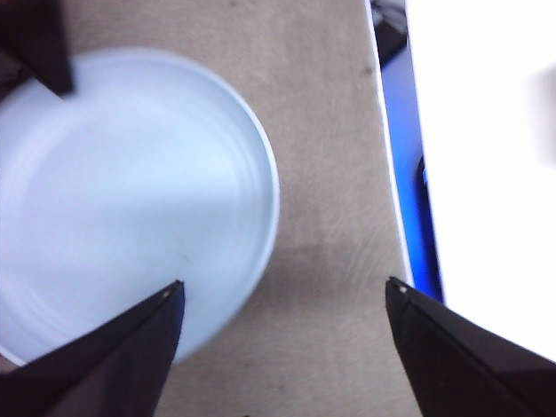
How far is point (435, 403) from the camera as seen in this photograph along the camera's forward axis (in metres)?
0.099

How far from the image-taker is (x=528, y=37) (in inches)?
12.14

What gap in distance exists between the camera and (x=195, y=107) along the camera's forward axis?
0.357 m

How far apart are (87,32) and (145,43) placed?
84 millimetres

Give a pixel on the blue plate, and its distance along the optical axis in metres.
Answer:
(129, 201), 0.282 metres

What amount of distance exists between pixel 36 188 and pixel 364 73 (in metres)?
0.268

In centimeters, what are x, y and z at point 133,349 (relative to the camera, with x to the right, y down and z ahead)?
(-3.4, 3.3, 9.5)

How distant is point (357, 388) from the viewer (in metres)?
0.319

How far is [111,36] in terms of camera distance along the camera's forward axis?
44.2 centimetres

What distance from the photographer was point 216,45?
0.400 m

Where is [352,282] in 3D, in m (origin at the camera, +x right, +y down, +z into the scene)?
(0.061, 0.061, 0.329)

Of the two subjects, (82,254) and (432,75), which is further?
(432,75)

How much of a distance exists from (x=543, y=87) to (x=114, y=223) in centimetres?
32.6

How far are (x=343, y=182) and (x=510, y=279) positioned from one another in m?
0.144

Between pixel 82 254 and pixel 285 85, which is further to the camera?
pixel 285 85

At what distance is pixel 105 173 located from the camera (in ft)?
0.927

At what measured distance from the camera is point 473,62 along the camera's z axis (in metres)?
0.317

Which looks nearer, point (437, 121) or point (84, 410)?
point (84, 410)
